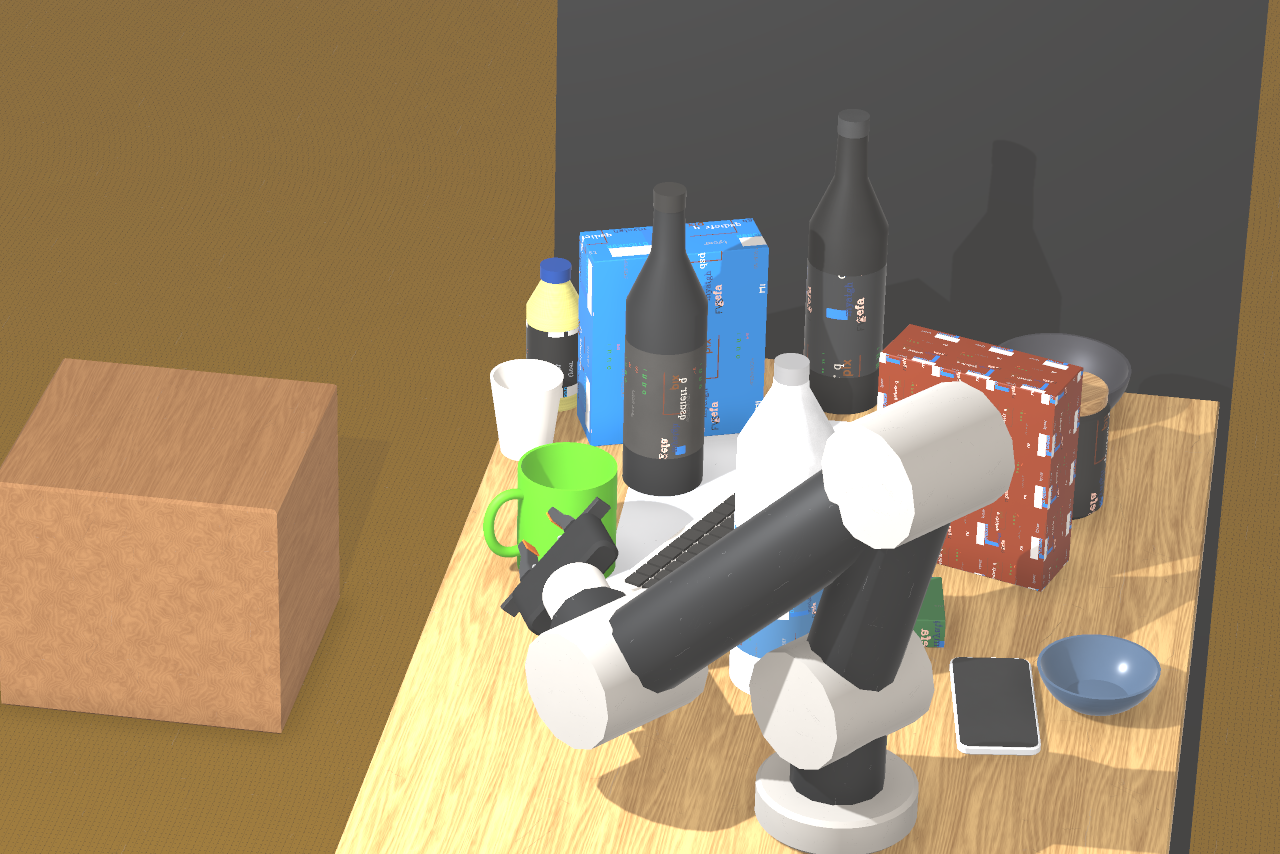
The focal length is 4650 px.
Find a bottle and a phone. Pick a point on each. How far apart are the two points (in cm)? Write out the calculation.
Bottle: at (846, 279), depth: about 442.3 cm
Phone: at (994, 706), depth: about 402.2 cm
Difference across the image: about 39.8 cm
Depth difference = 442.3 - 402.2 = 40.1 cm
Straight-line distance = sqrt(difference across the image^2 + depth difference^2) = sqrt(39.8^2 + 40.1^2) = 56.5 cm
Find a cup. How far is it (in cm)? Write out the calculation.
Location: (525, 404)
Edge pixels: (524, 359), (536, 446)
Apparent size = sqrt((536 - 524)^2 + (446 - 359)^2) = 88 px
Actual size: about 8.8 cm
Distance = focal length * actual size / apparent size = 4650 * 8.8 / 88 = 465.0 cm
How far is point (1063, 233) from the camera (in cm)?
463.4
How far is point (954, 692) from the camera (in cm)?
404.1
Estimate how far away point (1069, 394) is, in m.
4.144
